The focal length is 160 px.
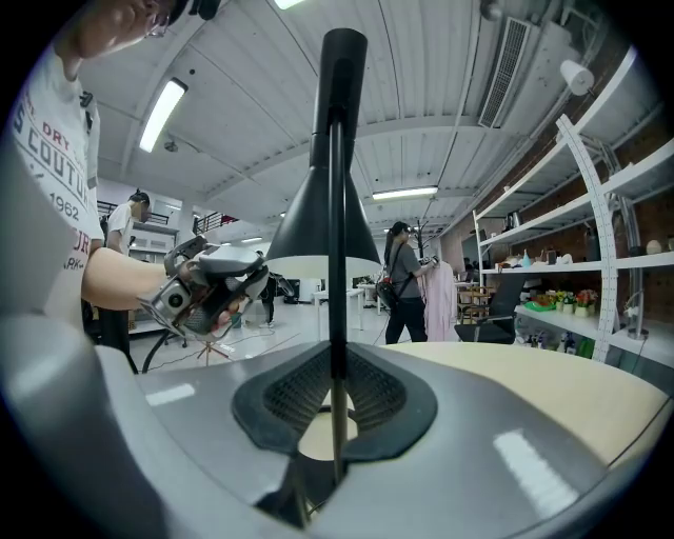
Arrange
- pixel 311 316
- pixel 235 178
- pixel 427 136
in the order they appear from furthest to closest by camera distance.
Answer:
pixel 311 316
pixel 235 178
pixel 427 136

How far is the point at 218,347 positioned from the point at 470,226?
570.4 centimetres

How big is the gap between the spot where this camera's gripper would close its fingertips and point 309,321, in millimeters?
3555

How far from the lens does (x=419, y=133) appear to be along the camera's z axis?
163.3 centimetres

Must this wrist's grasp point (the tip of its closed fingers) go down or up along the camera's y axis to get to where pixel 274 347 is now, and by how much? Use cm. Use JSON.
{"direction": "down", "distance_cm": 113.5}

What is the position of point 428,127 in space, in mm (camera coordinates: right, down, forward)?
(1029, -1616, 1360)

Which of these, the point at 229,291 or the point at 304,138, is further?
the point at 304,138

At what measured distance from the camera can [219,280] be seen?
18.5 centimetres

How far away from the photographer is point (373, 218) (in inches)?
190.51

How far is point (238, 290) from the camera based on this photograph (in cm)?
16.2

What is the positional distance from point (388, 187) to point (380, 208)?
1.012 m

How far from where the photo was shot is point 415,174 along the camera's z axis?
2606 millimetres

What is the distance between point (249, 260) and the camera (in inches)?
6.01

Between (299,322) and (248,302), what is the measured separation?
3.400 meters

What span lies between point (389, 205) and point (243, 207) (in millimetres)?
3917

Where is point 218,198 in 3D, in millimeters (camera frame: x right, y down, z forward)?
(-2852, -1590, 3033)

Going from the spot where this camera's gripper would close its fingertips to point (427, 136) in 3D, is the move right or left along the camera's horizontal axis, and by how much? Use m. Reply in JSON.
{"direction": "right", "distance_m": 1.206}

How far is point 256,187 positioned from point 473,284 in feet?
16.667

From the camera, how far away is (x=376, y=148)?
2041 mm

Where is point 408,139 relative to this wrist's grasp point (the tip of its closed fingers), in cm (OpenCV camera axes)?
(96.4, -183.5, 167.6)

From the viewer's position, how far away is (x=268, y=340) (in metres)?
2.276

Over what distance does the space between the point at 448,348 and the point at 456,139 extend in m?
2.722

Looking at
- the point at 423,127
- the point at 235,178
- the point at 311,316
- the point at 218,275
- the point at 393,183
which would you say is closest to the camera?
the point at 218,275

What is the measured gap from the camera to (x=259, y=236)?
4.709 m

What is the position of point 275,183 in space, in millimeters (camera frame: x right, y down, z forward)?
(-1292, -1651, 2846)

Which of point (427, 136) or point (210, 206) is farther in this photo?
point (210, 206)

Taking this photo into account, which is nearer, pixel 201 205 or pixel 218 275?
pixel 218 275
